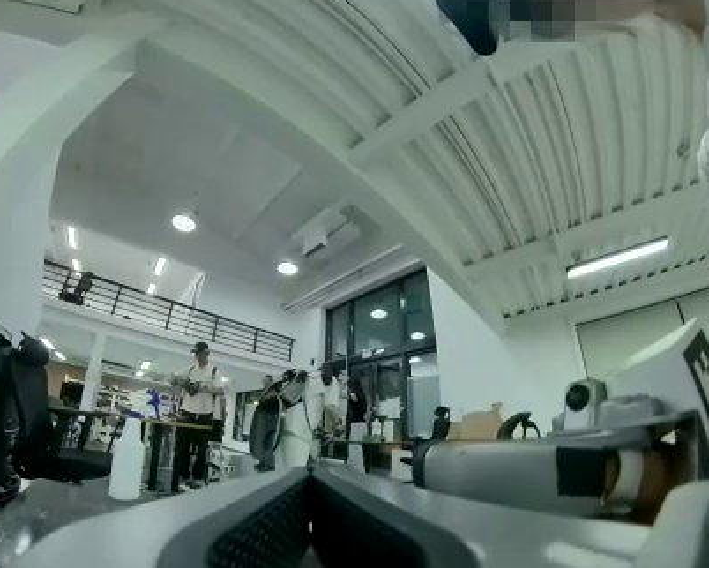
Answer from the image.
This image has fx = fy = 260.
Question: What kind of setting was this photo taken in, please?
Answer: It was taken indoors, in a large workspace that looks like an office or workshop.

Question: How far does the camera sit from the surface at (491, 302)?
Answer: 3.56 m.

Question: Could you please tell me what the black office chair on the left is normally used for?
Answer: It is normally used for sitting on, such as while working at a desk.

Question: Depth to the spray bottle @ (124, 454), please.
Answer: 0.39 m.

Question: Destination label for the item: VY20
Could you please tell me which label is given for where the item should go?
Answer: The item should go to the place labelled VY20.

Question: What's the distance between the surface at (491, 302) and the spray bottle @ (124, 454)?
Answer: 3.99 m.

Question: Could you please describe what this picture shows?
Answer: A low, wide-angle view shows a bright, high-ceilinged indoor workspace with a white bottle with a blue top, black chairs, a person in a hat standing near a table, and a railed upper level behind.

